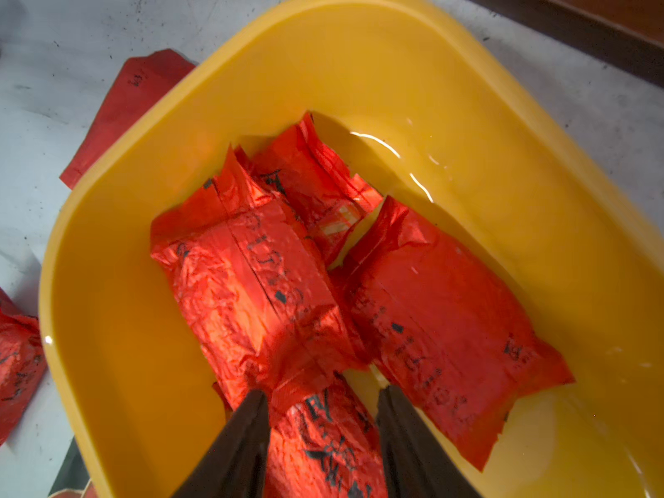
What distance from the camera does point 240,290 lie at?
0.103 metres

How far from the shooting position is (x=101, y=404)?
0.094 metres

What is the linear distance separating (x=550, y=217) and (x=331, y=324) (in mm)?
78

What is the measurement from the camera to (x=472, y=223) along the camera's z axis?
127 mm

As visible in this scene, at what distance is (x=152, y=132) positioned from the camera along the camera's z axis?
0.308ft

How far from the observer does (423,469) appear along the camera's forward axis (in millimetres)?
64

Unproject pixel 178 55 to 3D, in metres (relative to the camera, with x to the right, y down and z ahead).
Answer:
(-0.096, -0.112, 0.168)

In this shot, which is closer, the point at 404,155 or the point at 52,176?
the point at 404,155

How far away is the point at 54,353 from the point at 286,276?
81 millimetres

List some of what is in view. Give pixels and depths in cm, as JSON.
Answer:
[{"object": "smooth tub", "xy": [100, 215], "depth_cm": 10.3}]

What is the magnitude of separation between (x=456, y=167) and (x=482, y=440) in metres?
0.100

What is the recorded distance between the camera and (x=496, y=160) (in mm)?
92

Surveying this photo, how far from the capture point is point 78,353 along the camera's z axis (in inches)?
3.77

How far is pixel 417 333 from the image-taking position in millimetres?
111

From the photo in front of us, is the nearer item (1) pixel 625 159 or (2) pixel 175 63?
(1) pixel 625 159

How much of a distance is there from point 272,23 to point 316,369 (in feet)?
0.375

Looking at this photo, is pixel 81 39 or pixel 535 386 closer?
pixel 535 386

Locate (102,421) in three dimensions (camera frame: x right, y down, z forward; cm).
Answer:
(-7.7, 5.4, 9.2)
